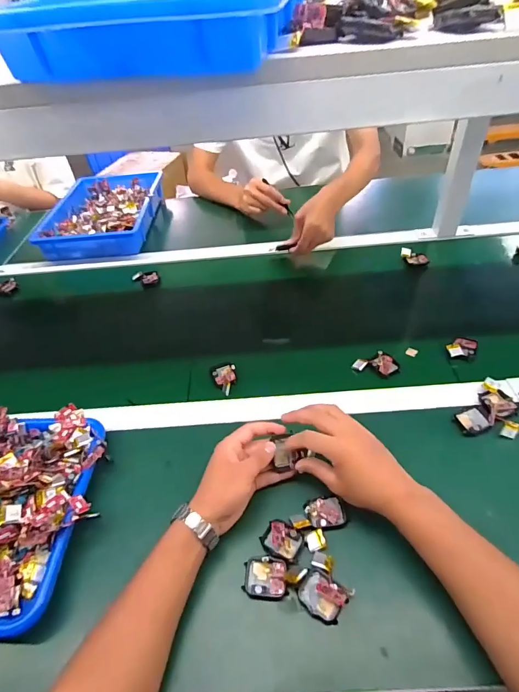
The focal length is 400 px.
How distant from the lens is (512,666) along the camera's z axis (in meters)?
0.323

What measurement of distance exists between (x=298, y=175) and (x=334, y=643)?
3.362ft

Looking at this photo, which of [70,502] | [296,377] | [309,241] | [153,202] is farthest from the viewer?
[153,202]

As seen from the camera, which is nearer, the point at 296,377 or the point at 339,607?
the point at 339,607

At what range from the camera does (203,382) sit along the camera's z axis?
2.007 feet

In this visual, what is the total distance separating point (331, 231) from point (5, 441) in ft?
2.087

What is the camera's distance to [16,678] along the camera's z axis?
414mm

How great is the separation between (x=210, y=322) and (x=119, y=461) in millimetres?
390

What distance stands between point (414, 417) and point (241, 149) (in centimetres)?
85.9

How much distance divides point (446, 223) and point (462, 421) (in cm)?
47.3

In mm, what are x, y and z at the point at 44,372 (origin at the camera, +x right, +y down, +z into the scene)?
(-353, 44, 652)

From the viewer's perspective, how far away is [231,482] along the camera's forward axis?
43.1 centimetres

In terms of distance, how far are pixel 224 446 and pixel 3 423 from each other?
305 millimetres

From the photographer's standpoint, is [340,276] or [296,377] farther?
[340,276]

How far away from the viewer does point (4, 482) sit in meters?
0.460

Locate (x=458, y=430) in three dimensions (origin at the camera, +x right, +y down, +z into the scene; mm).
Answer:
(263, 111, 522)

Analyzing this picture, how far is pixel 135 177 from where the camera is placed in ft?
3.548

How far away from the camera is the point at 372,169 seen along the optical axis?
0.872m

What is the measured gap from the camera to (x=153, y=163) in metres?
2.420

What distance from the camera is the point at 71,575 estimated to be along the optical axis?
1.466 feet

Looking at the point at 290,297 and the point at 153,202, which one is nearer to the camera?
the point at 290,297

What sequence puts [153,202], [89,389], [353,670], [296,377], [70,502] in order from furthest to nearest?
[153,202] → [89,389] → [296,377] → [70,502] → [353,670]

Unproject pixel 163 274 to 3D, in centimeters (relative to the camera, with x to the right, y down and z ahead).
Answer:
(-20.0, -14.7, 82.2)
